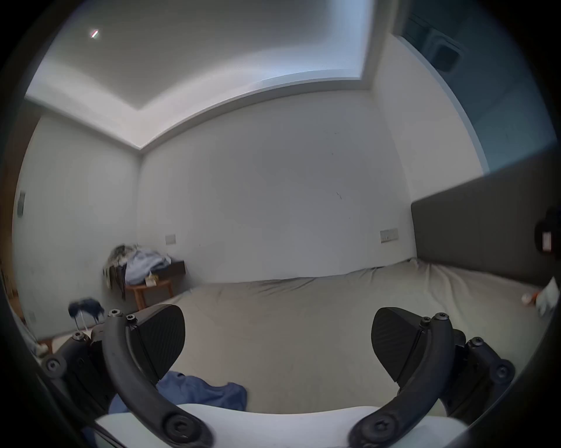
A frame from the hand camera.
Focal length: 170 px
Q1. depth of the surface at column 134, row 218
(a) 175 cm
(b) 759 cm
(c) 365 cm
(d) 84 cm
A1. a

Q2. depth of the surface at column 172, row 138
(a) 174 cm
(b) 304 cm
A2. a

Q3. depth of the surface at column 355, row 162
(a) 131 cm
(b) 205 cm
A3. a

